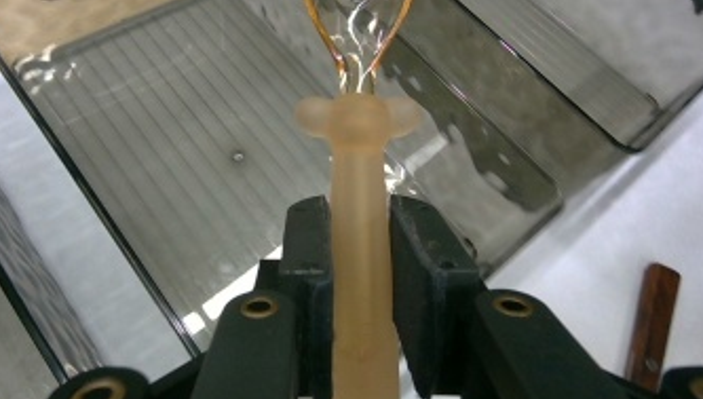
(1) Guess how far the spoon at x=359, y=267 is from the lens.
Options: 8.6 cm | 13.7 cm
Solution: 8.6 cm
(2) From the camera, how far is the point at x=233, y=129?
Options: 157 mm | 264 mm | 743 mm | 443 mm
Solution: 264 mm
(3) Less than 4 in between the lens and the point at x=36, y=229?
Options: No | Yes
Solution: No
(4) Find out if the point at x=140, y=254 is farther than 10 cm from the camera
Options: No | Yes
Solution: Yes
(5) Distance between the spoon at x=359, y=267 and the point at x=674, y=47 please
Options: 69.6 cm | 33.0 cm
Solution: 33.0 cm
